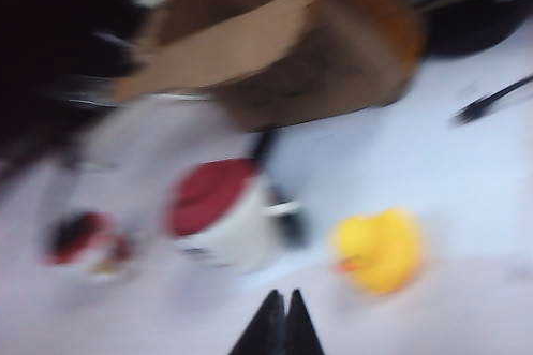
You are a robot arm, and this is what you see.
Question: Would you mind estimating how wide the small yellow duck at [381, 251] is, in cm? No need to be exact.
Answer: Around 5 centimeters.

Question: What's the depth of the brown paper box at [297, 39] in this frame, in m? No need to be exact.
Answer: Around 0.32 meters.

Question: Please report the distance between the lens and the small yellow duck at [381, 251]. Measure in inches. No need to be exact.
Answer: Around 10 inches.

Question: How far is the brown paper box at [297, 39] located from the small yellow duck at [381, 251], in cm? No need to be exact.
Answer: Around 15 centimeters.

